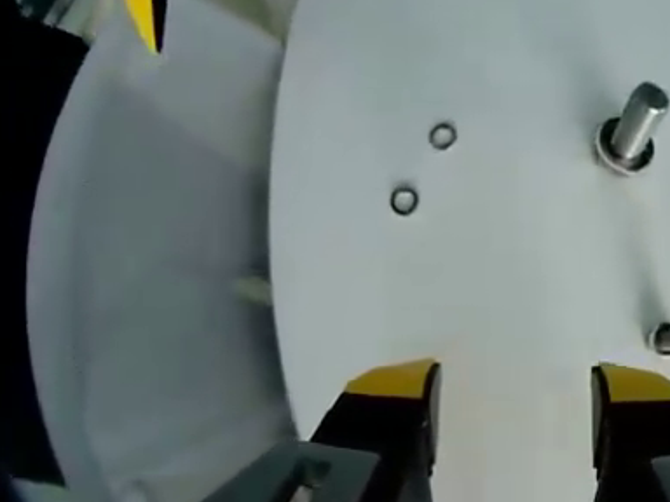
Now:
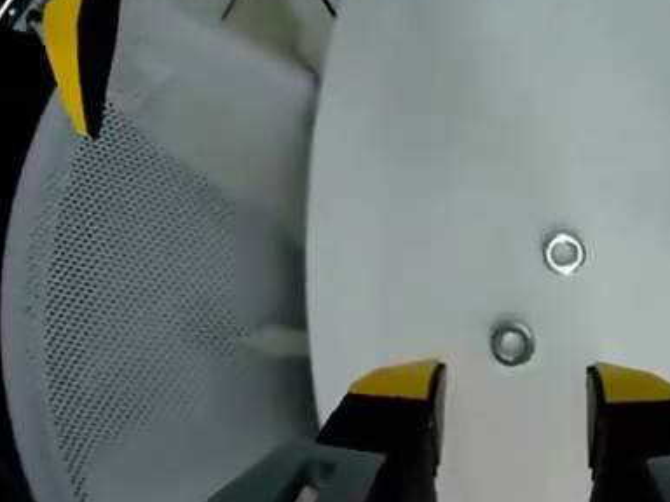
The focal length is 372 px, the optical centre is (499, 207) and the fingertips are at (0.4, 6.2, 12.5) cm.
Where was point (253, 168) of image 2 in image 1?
[229, 122]
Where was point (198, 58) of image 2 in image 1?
[196, 28]
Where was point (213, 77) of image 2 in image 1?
[207, 42]
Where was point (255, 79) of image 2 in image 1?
[237, 44]
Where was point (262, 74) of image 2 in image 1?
[239, 38]
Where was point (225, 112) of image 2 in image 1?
[214, 69]
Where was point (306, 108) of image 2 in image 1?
[273, 67]
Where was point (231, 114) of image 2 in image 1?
[218, 70]
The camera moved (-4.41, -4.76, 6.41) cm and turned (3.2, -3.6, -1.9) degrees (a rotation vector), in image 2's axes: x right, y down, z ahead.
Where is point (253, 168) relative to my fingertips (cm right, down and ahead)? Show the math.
Match in image 1: (229, 122)
Lens distortion: too large to triangulate
Estimated depth ≈ 18.5 cm
Right of the camera ≈ -14.6 cm
Down from the camera ≈ -2.3 cm
From the fingertips = (right, down, depth) − fingertips = (-14.6, -2.3, 18.5) − (0.4, 6.2, 12.5) = (-15.0, -8.5, 6.0) cm
Between the fingers? no
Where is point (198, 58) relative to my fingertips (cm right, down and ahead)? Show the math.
Match in image 1: (196, 28)
Lens distortion: too large to triangulate
Estimated depth ≈ 14.5 cm
Right of the camera ≈ -17.0 cm
Down from the camera ≈ -8.4 cm
From the fingertips = (right, down, depth) − fingertips = (-17.0, -8.4, 14.5) − (0.4, 6.2, 12.5) = (-17.4, -14.6, 2.0) cm
Between the fingers? no
